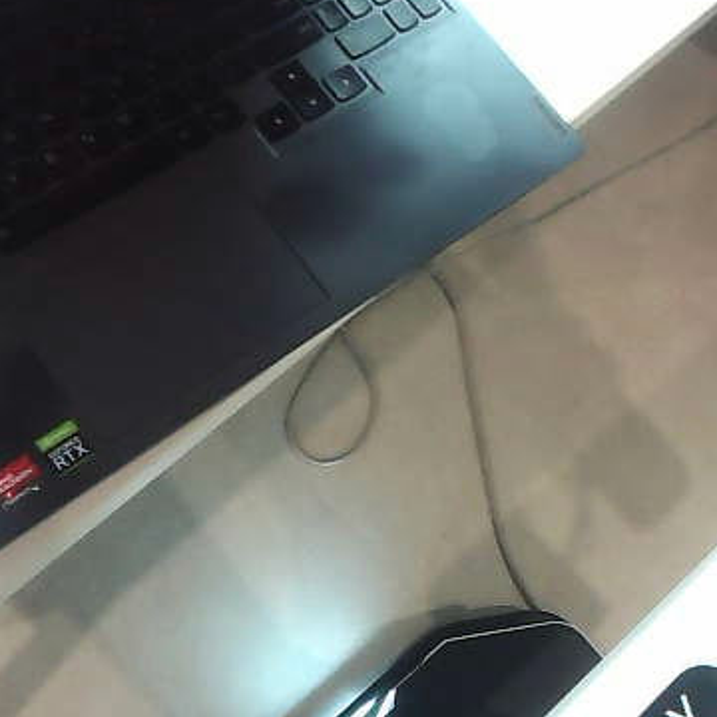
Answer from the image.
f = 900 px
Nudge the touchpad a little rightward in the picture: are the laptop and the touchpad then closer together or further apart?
further apart
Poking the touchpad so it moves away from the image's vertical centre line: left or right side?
right
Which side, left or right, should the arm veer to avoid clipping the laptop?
right
